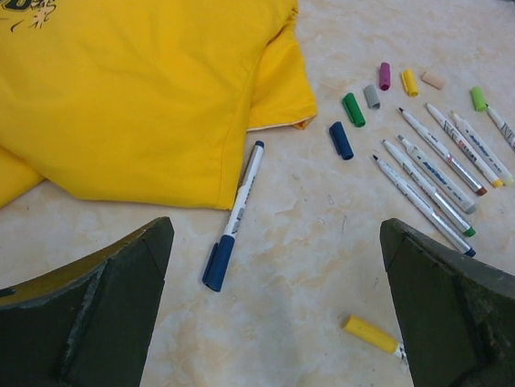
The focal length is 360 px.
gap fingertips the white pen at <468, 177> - 12.7 inches.
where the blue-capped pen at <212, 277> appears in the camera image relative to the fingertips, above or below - Below.
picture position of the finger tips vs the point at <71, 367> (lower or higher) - Higher.
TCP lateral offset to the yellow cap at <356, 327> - Right 2.3 inches.
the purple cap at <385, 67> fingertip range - 14.6 inches.
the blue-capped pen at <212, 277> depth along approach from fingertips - 1.1 inches.
